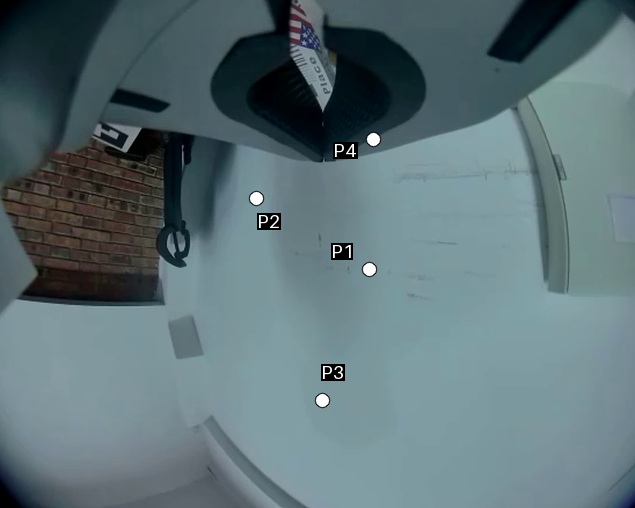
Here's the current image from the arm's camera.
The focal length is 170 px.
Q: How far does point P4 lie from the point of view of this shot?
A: Approximately 76 mm.
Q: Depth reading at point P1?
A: Approximately 314 mm.
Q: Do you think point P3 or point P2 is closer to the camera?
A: Point P3.
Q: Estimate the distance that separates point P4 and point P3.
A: Approximately 496 mm.
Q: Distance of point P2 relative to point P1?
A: Approximately 433 mm.
